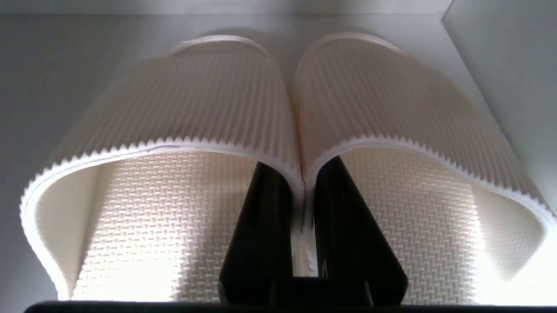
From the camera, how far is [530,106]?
0.169 m

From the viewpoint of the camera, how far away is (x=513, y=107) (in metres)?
0.181

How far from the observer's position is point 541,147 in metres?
0.165

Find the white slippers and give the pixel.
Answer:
(287, 138)

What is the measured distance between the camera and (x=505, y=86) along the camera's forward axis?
0.184 m

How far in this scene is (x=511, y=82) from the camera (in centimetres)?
17.9
